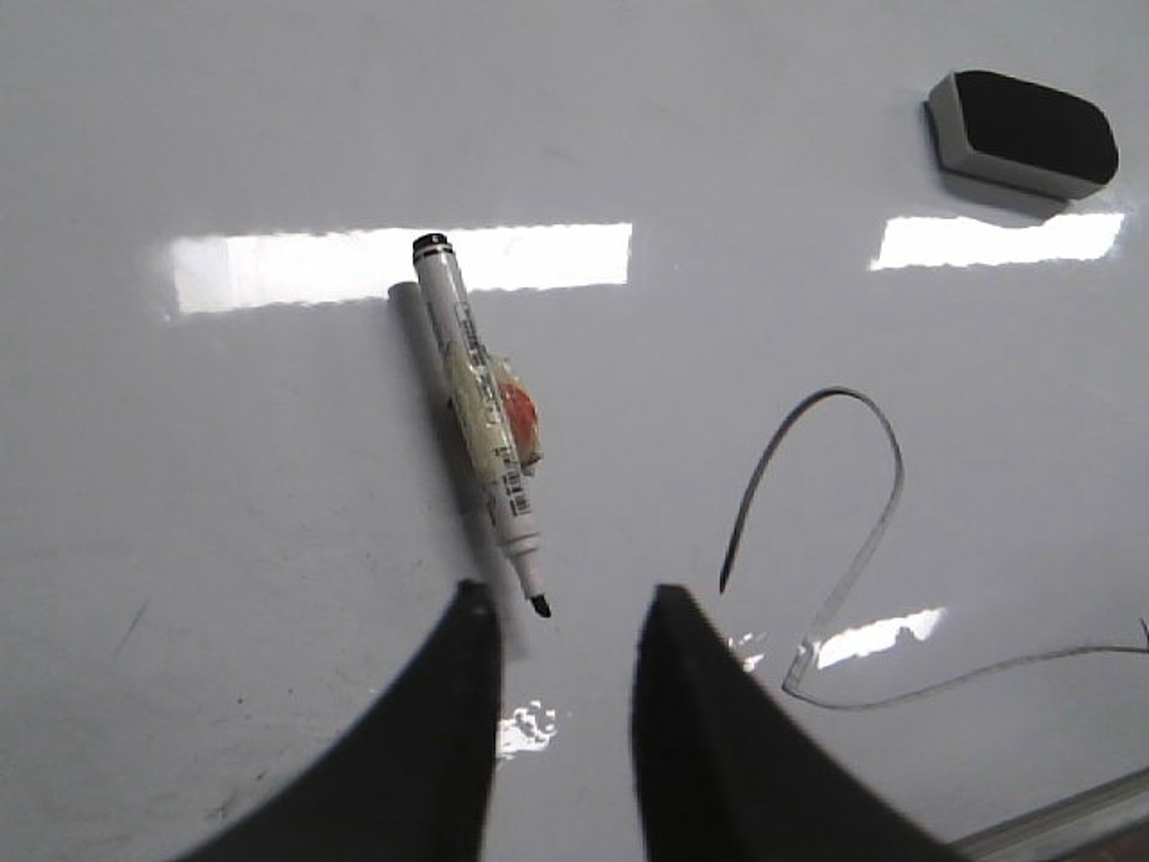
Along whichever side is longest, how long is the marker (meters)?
0.132
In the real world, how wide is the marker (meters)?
0.015
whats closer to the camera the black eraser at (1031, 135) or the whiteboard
whiteboard
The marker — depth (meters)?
0.287
